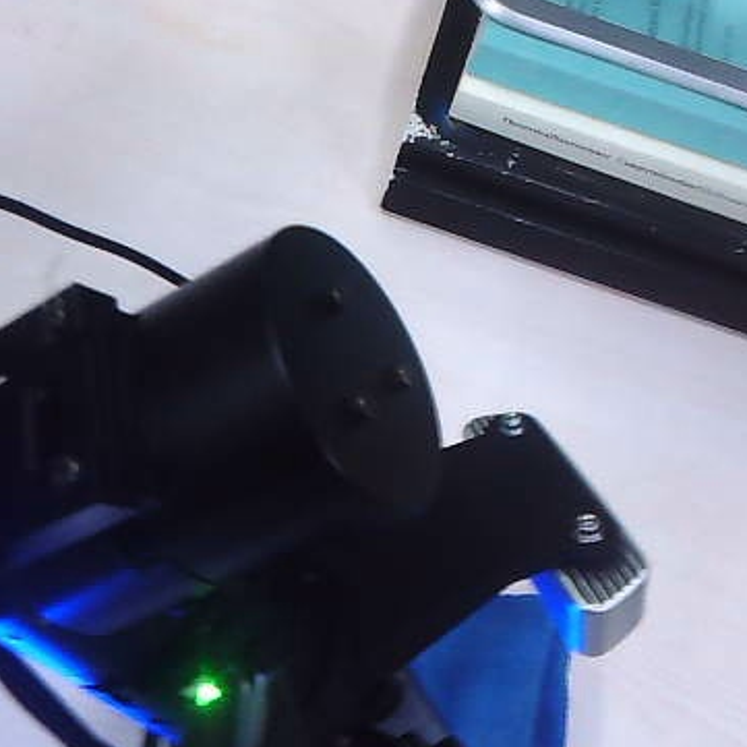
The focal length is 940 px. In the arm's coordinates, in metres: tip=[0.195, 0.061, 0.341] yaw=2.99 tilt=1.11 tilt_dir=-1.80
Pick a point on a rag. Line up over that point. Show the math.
Rag: at (503, 696)
Where the gripper would land: below the picture
Gap right in the picture ≈ 0.115 m
Gap up in the picture ≈ 0.049 m
Picture right, in the arm's axes = (cos(yaw), sin(yaw)) = (cos(2.99), sin(2.99)) = (-0.989, 0.151)
Picture up, in the arm's axes = (-sin(yaw), cos(yaw)) = (-0.151, -0.989)
Move = gap right × picture right + gap up × picture up = 0.115 × (-0.989, 0.151) + 0.049 × (-0.151, -0.989) = (-0.121, -0.031) m
Goal = tip + move = (0.195, 0.061) + (-0.121, -0.031) = (0.074, 0.030) m
Length of the move = √((-0.121)² + (-0.031)²) = 0.125 m
Lined up to begin with (within 0.02 m)? 0.125 ≥ 0.02, so no
